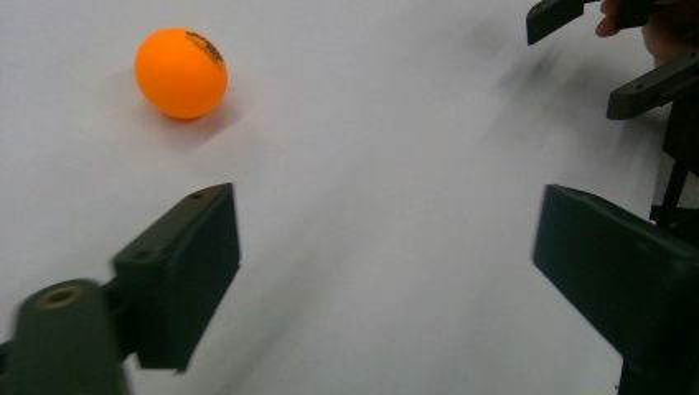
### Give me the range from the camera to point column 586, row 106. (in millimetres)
about 278 millimetres

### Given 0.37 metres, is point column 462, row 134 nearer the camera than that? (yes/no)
yes

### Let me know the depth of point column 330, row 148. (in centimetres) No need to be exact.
about 20 centimetres

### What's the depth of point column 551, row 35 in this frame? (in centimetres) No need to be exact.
about 31 centimetres

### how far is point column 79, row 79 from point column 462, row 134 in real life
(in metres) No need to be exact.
about 0.21 metres

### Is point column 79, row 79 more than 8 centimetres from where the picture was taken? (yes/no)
yes

